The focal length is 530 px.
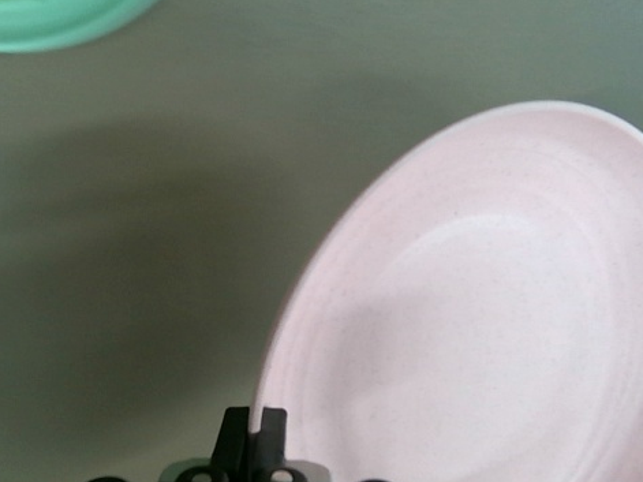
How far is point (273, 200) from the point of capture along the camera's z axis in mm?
323

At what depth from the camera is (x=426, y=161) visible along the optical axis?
15.3cm

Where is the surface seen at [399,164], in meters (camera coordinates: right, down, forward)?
(0.020, -0.020, 0.143)

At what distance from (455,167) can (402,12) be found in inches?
7.99

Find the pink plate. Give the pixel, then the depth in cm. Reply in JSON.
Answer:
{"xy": [501, 336], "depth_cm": 19.2}

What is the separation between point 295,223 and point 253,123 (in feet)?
0.226

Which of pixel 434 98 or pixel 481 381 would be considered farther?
pixel 434 98

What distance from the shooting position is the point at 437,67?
0.352 m

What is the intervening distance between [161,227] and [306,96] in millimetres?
113

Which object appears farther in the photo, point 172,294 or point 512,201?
point 172,294

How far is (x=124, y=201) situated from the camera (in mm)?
279

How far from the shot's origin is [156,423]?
0.330m

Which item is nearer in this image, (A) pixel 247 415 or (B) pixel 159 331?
(A) pixel 247 415

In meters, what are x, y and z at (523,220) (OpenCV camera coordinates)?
(0.068, -0.007, 0.184)

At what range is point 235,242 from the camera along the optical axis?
12.56 inches

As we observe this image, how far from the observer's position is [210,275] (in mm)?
318

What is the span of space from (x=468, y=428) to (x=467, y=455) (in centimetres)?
1.1

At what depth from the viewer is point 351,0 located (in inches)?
12.12
